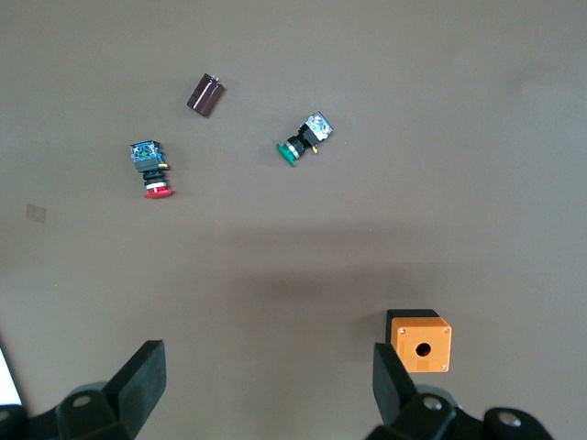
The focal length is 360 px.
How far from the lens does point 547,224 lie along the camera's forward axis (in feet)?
1.768

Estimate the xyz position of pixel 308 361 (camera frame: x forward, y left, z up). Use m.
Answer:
(0.579, -0.021, -0.229)

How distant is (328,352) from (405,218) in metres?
0.248

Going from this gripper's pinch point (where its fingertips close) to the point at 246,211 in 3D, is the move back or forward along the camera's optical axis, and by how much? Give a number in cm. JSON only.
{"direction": "forward", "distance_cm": 37.3}

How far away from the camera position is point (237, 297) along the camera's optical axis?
0.560 meters

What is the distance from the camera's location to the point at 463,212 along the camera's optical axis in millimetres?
536

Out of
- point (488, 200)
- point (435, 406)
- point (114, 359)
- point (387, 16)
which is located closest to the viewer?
point (435, 406)

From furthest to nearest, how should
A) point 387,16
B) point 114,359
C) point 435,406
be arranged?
point 114,359 → point 387,16 → point 435,406

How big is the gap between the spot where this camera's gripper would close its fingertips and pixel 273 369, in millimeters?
457

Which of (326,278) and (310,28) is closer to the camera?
(310,28)

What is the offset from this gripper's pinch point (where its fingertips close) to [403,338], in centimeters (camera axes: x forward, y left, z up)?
(34.3, -16.4, -10.8)

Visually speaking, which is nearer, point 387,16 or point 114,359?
point 387,16

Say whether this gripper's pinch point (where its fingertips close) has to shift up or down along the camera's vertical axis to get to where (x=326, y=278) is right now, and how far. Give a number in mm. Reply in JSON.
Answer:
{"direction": "down", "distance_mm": 29}

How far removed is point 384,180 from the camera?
20.80 inches

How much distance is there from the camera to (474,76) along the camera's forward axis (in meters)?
0.503

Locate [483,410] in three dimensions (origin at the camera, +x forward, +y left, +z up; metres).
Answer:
(0.593, -0.317, -0.319)

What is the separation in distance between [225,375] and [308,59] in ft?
1.669

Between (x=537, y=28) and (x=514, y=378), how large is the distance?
1.764 feet

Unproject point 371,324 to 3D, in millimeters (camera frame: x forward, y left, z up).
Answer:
(568, -120, -166)

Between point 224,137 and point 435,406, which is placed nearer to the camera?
point 435,406

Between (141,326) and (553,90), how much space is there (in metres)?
0.718

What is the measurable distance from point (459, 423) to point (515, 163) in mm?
527

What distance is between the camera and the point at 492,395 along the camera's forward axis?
0.588 metres

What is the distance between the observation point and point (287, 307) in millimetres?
563

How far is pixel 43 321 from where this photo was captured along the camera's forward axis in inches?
22.33

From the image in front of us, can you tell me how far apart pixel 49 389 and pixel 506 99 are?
2.802 ft

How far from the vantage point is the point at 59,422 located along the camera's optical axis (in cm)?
10.0
